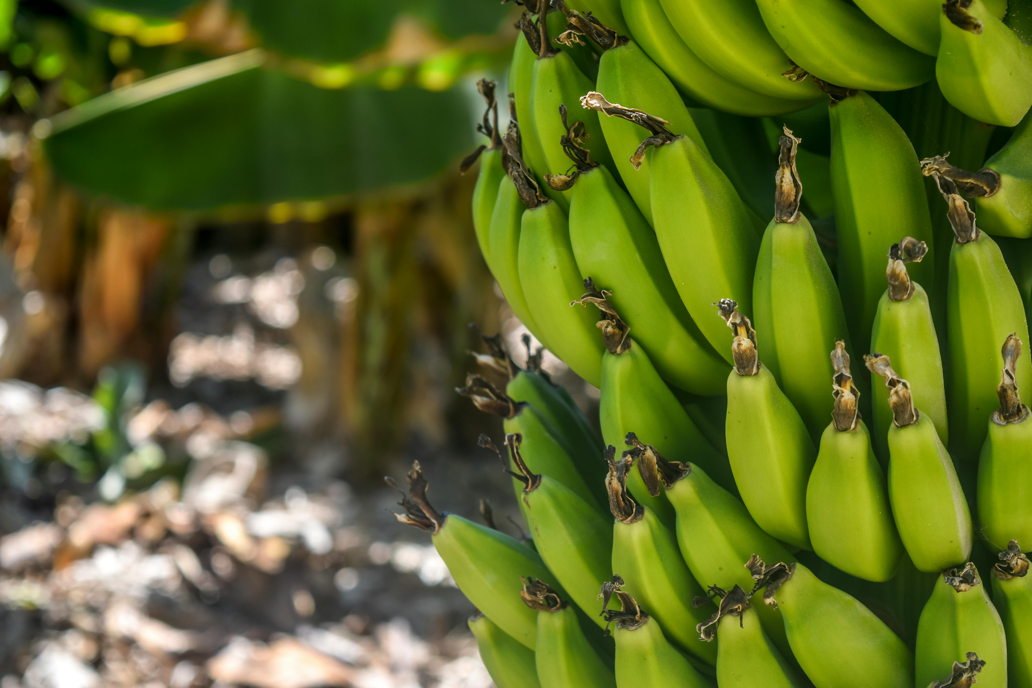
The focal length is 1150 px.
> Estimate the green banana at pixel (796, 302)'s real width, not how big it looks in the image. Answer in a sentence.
I'd put it at 1.5 inches.
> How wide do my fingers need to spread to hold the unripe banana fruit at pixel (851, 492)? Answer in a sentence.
I'd say 1.3 inches.
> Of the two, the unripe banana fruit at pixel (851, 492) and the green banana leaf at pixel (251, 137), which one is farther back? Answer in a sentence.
I think the green banana leaf.
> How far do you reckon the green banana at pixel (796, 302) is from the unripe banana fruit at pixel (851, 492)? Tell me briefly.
Around 3.3 inches, point to point.
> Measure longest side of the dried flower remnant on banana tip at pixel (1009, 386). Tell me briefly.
around 1.5 inches
